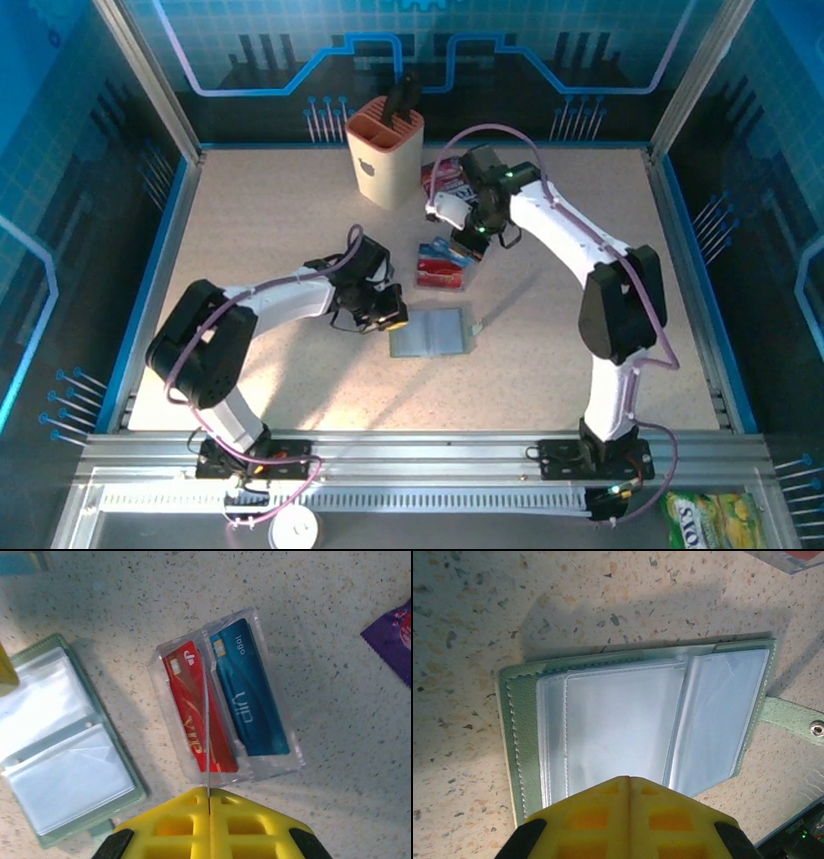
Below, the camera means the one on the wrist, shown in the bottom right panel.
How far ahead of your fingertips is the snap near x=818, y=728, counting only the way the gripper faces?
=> 79 mm
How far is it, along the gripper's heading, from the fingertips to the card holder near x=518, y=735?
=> 7 mm
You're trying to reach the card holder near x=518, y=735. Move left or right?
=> Left
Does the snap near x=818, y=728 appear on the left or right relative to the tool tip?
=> Right
